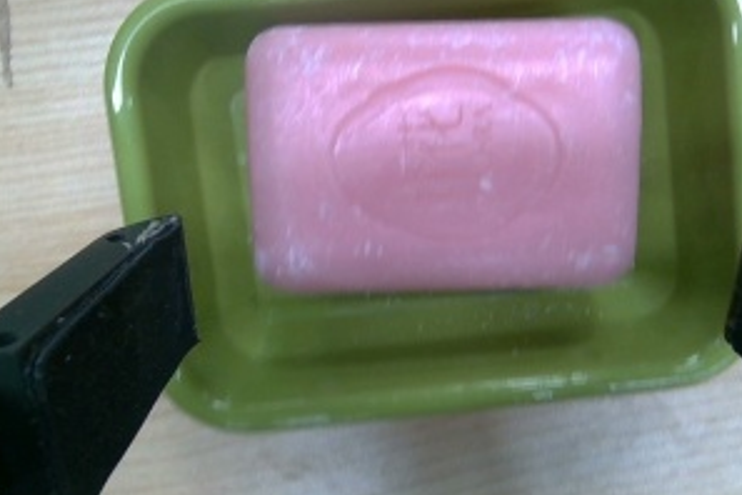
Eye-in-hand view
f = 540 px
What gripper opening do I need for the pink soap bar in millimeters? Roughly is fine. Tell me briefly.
51 millimetres, roughly.
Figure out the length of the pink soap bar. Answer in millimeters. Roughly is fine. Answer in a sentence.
I'd guess 75 millimetres.
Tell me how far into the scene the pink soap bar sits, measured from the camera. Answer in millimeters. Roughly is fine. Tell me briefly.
Close to 102 millimetres.
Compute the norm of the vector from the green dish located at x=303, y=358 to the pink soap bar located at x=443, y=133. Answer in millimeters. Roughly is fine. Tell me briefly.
Just about 67 millimetres.
